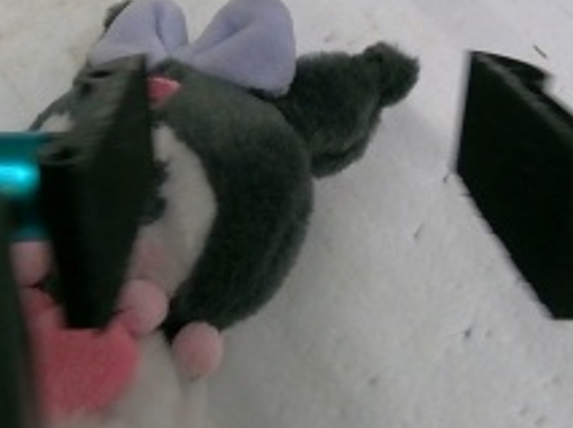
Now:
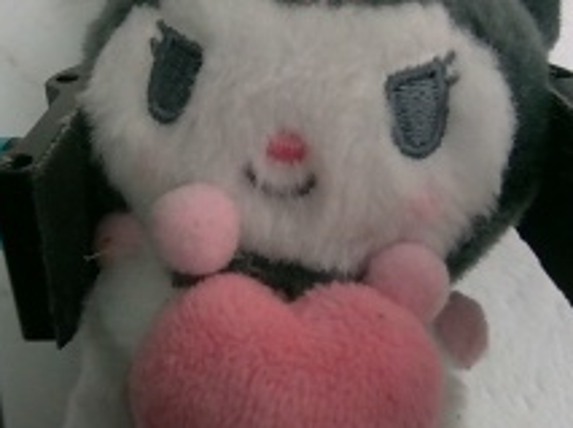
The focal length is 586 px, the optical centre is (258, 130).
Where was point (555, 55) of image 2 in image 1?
hidden
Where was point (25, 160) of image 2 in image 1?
on the gripper
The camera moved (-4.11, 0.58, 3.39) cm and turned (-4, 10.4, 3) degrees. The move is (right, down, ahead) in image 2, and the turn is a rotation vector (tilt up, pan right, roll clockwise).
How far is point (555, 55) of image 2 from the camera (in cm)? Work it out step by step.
Match in image 1: hidden, so can't triangulate
Estimated depth: about 14.7 cm
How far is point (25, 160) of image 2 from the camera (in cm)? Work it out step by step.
Match in image 1: it moves with the camera, so can't triangulate
Estimated depth: about 7.2 cm
